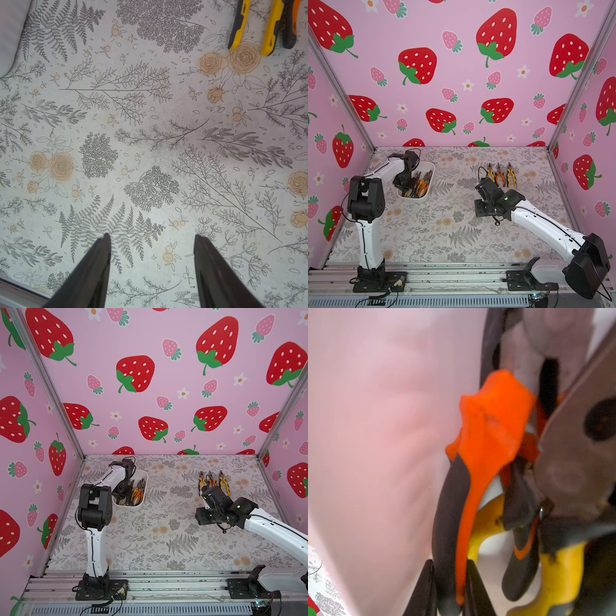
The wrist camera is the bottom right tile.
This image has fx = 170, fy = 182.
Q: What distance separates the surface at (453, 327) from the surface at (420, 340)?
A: 0.6 inches.
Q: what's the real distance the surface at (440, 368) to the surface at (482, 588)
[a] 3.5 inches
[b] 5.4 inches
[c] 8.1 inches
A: a
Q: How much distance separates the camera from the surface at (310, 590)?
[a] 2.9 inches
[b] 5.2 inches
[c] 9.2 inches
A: c
